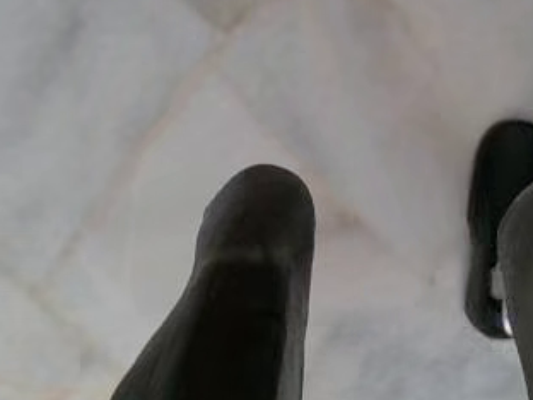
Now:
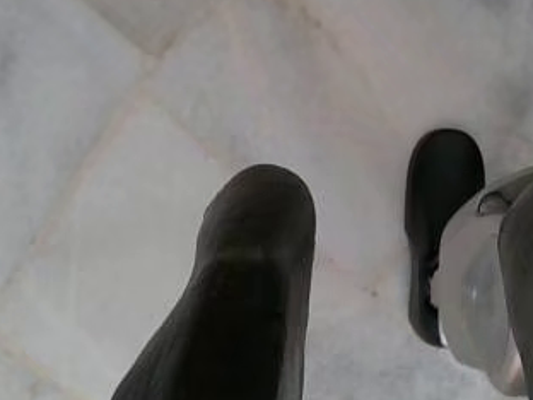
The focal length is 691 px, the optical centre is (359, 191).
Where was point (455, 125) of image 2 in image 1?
[525, 116]
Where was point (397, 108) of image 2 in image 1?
[466, 96]
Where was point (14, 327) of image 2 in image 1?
[69, 296]
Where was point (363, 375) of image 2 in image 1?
[414, 362]
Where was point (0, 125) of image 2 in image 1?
[65, 93]
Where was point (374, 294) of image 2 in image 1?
[431, 283]
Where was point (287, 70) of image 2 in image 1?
[358, 52]
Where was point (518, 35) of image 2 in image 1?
out of view
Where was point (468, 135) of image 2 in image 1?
out of view
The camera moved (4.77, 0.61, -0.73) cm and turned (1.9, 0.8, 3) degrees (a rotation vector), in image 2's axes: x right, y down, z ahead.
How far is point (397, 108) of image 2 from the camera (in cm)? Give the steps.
In image 1: (466, 96)
Lens distortion: small
Without the rotation = (466, 96) rotated by (-1.9, -0.8, -3) degrees = (451, 114)
Disparity in x = 451 − 397 = 54 px
Pixels from centre = 451 − 359 = 92 px
Depth = (focal length × move right − pixels from centre × move ahead) ÷ disparity = (691 × 4.77 − 92 × (-0.73)) ÷ 54 = (3296.07 − (-67.16)) ÷ 54 = 3363.23 ÷ 54 = 62.3 cm
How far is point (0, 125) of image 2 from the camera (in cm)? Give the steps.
In image 1: (65, 93)
Lens distortion: small
Without the rotation = (65, 93) rotated by (-1.9, -0.8, -3) degrees = (51, 132)
Disparity in x = 51 − 0 = 51 px
Pixels from centre = 51 − 359 = -308 px
Depth = (focal length × move right − pixels from centre × move ahead) ÷ disparity = (691 × 4.77 − (-308) × (-0.73)) ÷ 51 = (3296.07 − 224.84) ÷ 51 = 3071.23 ÷ 51 = 60.2 cm
